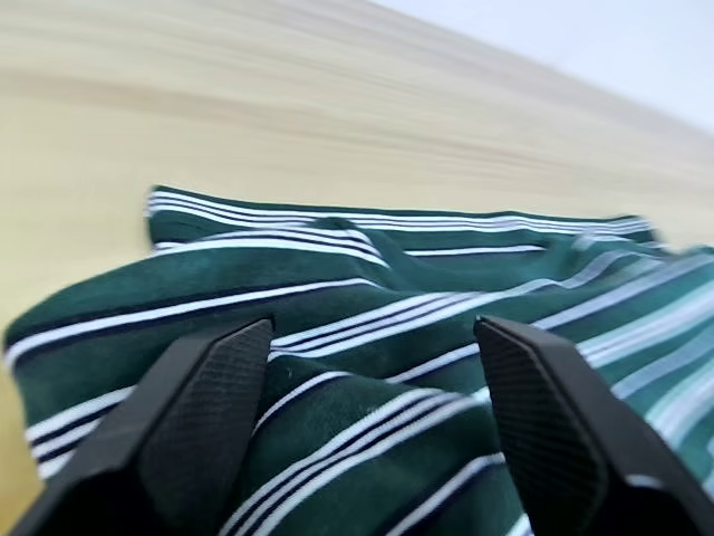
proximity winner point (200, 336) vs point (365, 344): Point (200, 336).
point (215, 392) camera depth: 0.069 meters.
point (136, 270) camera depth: 0.112 meters.
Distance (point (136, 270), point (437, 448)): 0.109 meters.
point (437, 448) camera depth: 0.091 meters.
